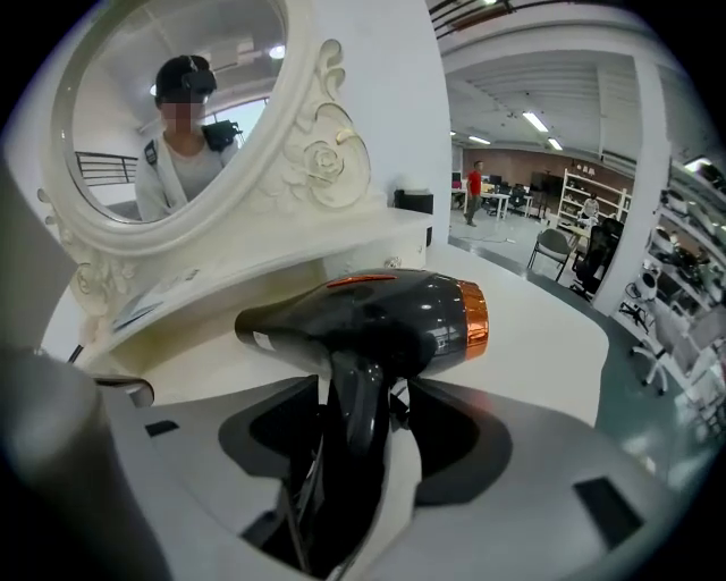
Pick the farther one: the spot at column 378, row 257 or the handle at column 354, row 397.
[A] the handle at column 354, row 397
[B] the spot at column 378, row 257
B
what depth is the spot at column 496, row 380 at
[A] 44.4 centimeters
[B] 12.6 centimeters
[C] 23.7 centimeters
B
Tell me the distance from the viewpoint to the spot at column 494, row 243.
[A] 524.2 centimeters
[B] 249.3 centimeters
B
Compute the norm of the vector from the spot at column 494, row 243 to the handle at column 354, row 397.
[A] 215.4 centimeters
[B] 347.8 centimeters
B
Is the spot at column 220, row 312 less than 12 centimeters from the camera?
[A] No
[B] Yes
A
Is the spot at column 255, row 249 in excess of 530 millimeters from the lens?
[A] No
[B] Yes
A
